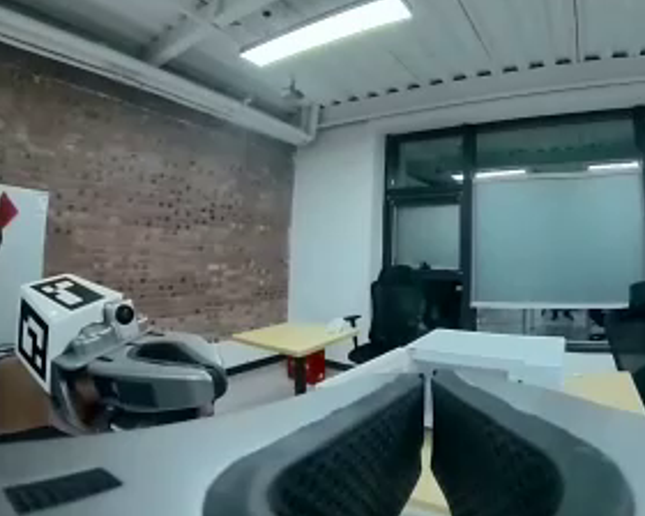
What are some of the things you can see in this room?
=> Brick wall, office chairs, tables, windows, ceiling light, grippers
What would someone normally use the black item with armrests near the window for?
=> Sitting at a desk
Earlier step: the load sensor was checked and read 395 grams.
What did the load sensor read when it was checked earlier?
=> The load sensor read 395 grams.
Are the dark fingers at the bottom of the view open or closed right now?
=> Closed, tips nearly touching
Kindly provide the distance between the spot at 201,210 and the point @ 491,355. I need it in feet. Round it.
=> 10 ft.
